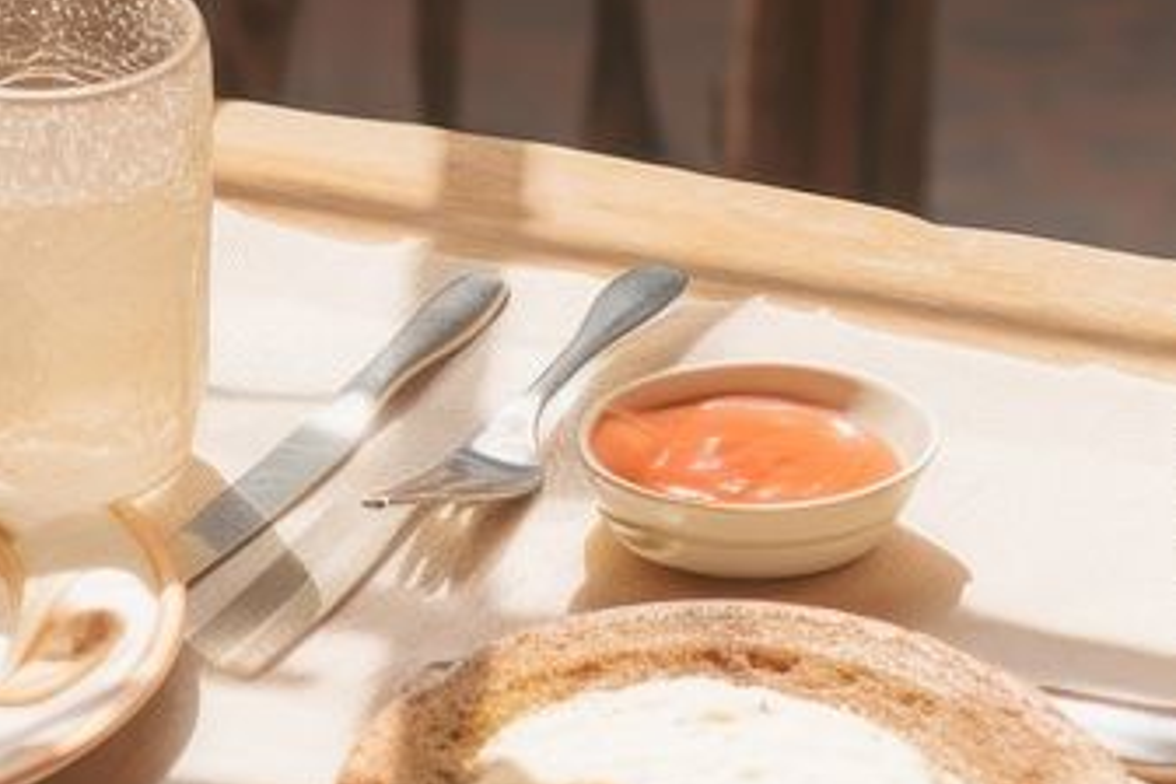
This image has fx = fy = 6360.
the small white bowl range from camera:
5.3 ft.
measured depth of the silver knife at (330, 428):
5.6 ft.
range to the glass of juice at (50, 232):
5.5 ft.
the silver fork at (523, 414) camera distance:
5.6 ft.
